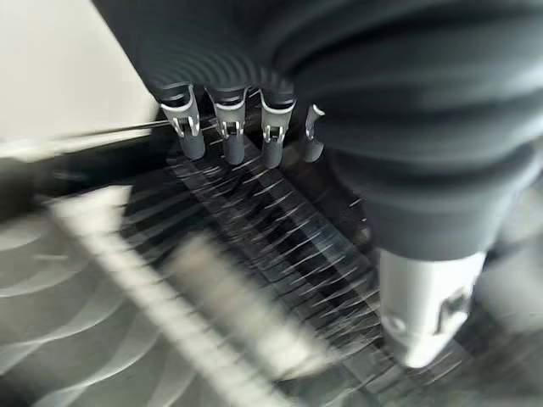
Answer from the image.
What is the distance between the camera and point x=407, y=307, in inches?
3.3
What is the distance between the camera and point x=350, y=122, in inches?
2.4
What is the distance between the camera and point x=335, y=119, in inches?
2.5
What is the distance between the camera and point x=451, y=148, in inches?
2.1
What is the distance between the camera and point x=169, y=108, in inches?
5.2
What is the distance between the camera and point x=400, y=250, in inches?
3.0
